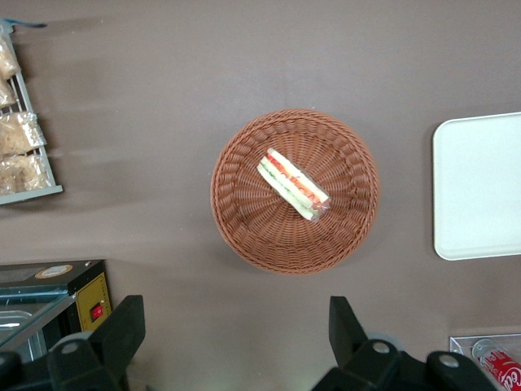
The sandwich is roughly 5 cm across.
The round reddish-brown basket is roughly 29 cm across.
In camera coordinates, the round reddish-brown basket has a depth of 60 cm.
